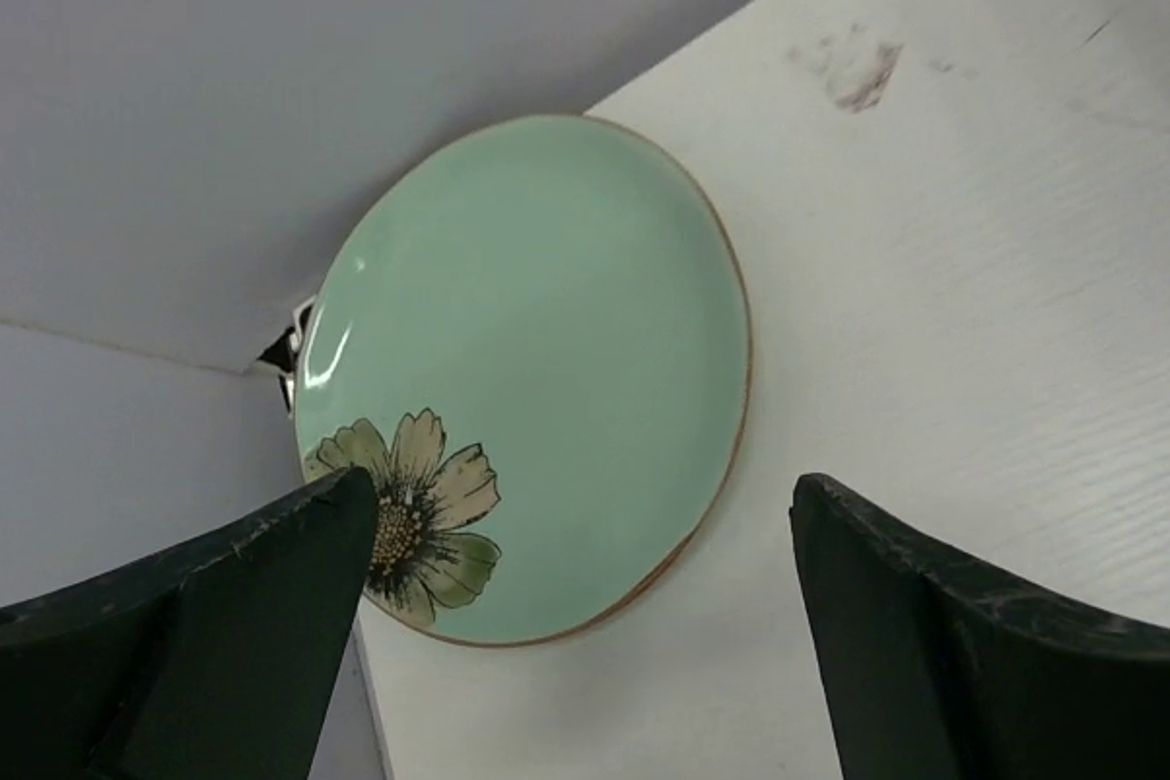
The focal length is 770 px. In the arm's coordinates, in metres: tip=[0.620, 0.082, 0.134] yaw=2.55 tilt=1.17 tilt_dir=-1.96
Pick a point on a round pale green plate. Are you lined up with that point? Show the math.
Round pale green plate: pixel (529, 353)
Where the gripper would land if lowered straight down: (748, 530)
Gap right in the picture ~ -0.081 m
Gap up in the picture ~ 0.068 m
Picture right, in the arm's axes = (cos(yaw), sin(yaw)) = (cos(2.55), sin(2.55)) = (-0.830, 0.558)
Picture up, in the arm's axes = (-sin(yaw), cos(yaw)) = (-0.558, -0.830)
Move = gap right * picture right + gap up * picture up = -0.081 * (-0.830, 0.558) + 0.068 * (-0.558, -0.830) = (0.029, -0.102) m
Target = tip + move = (0.620, 0.082) + (0.029, -0.102) = (0.649, -0.020) m
Length of the move = sqrt(0.029**2 + (-0.102)**2) = 0.106 m
Lined up (within 0.02 m)? 0.106 >= 0.02, so no
